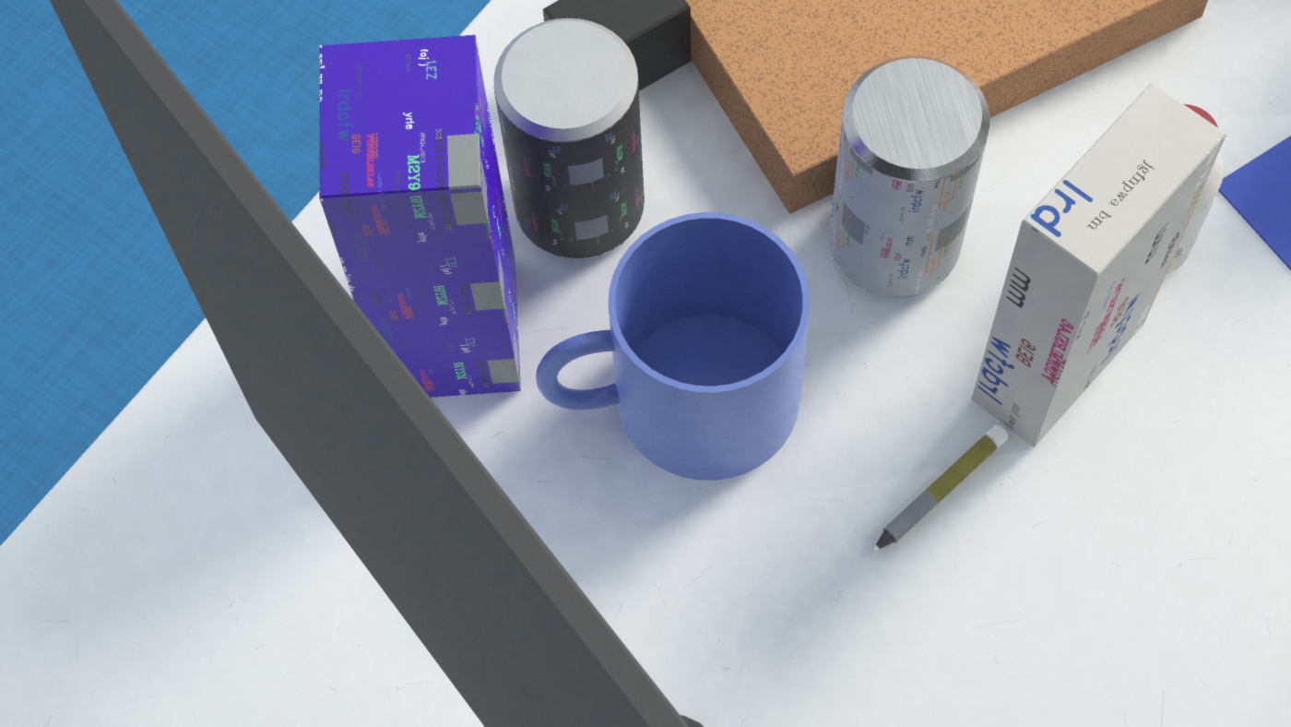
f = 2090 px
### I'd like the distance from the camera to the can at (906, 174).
approx. 92.5 centimeters

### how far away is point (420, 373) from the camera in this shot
approx. 99.0 centimeters

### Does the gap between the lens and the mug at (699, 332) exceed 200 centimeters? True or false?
false

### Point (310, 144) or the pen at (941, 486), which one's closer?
the pen at (941, 486)

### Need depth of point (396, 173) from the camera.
approx. 83.8 centimeters

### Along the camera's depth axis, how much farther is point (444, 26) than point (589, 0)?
approx. 97.4 centimeters

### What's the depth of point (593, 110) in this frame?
approx. 94.1 centimeters

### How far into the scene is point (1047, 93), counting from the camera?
approx. 108.0 centimeters

